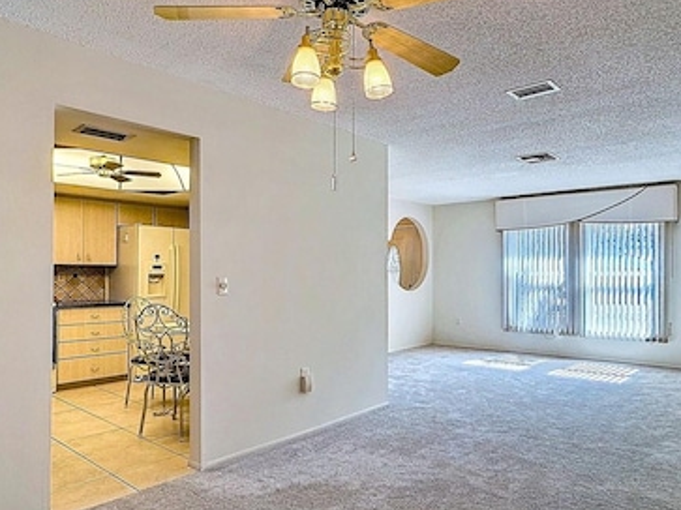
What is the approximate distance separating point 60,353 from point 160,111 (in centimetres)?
379

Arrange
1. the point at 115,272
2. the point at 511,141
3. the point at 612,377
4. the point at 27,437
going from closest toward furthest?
the point at 27,437 → the point at 511,141 → the point at 612,377 → the point at 115,272

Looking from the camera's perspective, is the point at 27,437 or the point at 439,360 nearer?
the point at 27,437

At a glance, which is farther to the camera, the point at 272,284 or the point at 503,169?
the point at 503,169

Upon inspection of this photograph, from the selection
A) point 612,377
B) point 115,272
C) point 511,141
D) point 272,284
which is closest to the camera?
point 272,284

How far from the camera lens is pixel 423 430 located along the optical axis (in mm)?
4070

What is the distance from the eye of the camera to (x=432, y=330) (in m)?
8.86

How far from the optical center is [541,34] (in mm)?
2563

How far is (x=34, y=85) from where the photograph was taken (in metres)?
2.76

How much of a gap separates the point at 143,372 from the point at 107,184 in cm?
225

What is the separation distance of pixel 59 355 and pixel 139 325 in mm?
1455

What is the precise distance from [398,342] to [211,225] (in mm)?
5277

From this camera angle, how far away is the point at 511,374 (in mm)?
6165

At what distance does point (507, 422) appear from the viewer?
421 cm

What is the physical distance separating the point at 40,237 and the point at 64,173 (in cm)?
298

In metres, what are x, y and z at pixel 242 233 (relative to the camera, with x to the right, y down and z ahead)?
(-0.64, -0.14, 3.65)

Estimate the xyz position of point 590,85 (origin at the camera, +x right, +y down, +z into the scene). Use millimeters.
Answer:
(1553, -1046, 3229)

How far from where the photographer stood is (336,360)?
4.31m

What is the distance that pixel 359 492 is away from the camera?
295 cm

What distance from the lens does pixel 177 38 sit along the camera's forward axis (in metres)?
2.79

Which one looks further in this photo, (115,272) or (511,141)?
(115,272)

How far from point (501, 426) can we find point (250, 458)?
196 centimetres

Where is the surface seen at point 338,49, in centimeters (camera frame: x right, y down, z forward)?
(0, -77, 204)
